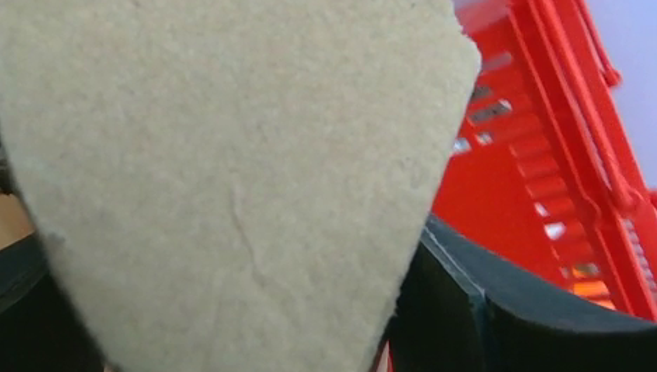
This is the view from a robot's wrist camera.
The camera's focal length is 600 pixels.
Operator: What's the distance from my viewpoint to point column 456, row 159?
Robot: ~45.1 cm.
Operator: What is the direct line distance between point column 347, row 270 and point column 93, row 72?
Robot: ~4.5 cm.
Operator: Measure how far point column 31, row 9 and point column 456, row 159 are from each other.
Robot: ~39.8 cm.
Operator: If I'm looking through this camera, how far away is point column 347, row 270?
Robot: ~8.9 cm.
Operator: If you stretched a string from point column 72, row 232 straight to point column 23, row 174, how long would it be?
Robot: ~1.0 cm.
Operator: What distance is point column 93, row 72 from the camera at?
Robot: ~7.8 cm.
Operator: how far away is point column 277, row 80 from the camera in this shot
Robot: ~8.8 cm.
Operator: Would point column 31, row 9 be more than 20 cm from the camera in this shot? True or false?
Robot: False.
